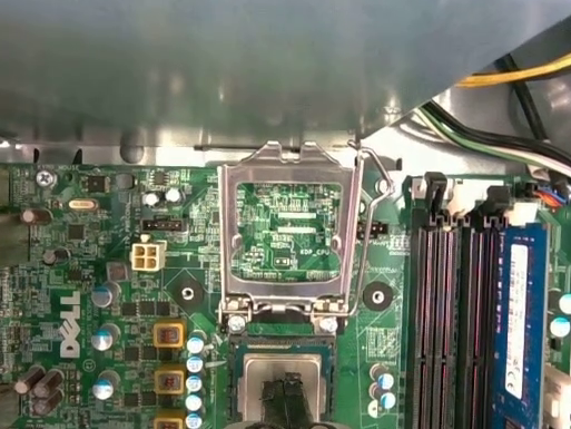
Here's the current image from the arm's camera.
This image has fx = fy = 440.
Q1. Compute the norm of the vector from the cpu located at (257, 381) to the motherboard located at (70, 285). Answer in cm. Roughly is fine.
A1. 8

Q2. What's the depth of the motherboard located at (70, 285) in this frame, in cm? Roughly is fine.
A2. 17

Q3. Work out which of the surface at (99, 126) and the cpu located at (257, 381) is closer to the camera.
A3. surface at (99, 126)

Q4. How far from the camera would you say the surface at (62, 91) is, in cm? Roughly is fine.
A4. 9

Q5. Check whether the distance from the camera to the surface at (282, 400) is below 7.9 centimetres.
A5. Nope.

